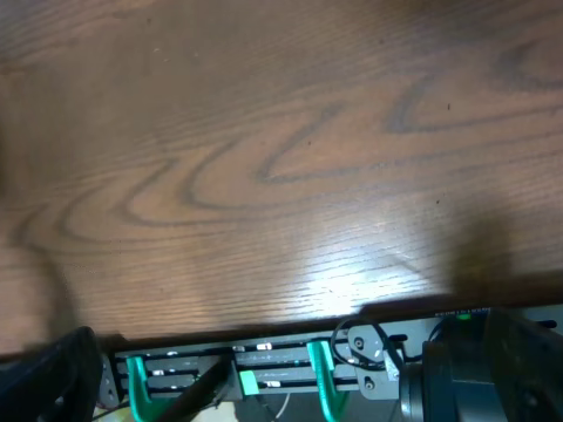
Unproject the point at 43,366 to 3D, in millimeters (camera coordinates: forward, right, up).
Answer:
(73, -46, -30)

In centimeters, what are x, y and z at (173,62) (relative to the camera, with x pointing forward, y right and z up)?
(42.3, -12.1, 16.6)

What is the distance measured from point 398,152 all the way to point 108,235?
1.178ft

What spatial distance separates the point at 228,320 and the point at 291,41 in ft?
0.986

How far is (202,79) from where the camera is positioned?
0.411 metres

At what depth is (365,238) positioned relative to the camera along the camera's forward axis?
36.0cm

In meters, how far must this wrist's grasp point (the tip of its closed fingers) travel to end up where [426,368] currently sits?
0.148

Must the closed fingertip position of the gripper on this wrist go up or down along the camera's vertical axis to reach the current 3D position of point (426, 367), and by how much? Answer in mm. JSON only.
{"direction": "down", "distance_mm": 52}

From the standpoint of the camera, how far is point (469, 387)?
0.195 meters

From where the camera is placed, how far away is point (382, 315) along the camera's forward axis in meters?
0.360

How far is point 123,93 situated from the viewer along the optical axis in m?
0.451

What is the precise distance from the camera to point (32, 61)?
0.503 metres

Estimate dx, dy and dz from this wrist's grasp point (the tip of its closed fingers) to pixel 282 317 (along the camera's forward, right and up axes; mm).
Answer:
(303, 1, -76)

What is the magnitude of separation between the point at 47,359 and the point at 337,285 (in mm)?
319

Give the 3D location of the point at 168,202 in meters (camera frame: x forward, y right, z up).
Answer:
(0.440, -0.131, 0.010)

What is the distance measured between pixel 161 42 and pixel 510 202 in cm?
39.0

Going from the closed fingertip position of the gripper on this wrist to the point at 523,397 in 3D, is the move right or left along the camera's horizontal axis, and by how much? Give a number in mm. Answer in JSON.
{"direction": "right", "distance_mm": 53}

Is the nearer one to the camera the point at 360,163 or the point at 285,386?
the point at 360,163

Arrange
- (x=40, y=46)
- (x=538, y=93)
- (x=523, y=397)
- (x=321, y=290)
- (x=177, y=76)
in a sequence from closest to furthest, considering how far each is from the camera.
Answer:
1. (x=523, y=397)
2. (x=538, y=93)
3. (x=321, y=290)
4. (x=177, y=76)
5. (x=40, y=46)

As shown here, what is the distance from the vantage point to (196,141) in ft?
1.376

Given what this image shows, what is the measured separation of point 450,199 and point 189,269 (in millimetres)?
284

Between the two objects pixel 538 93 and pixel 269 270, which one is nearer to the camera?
pixel 538 93

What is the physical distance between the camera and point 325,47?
1.181ft

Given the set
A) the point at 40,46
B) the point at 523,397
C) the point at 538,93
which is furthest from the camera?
the point at 40,46

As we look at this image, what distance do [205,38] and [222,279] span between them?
26.3cm

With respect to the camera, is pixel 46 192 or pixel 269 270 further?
pixel 46 192

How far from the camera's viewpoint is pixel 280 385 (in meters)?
0.392
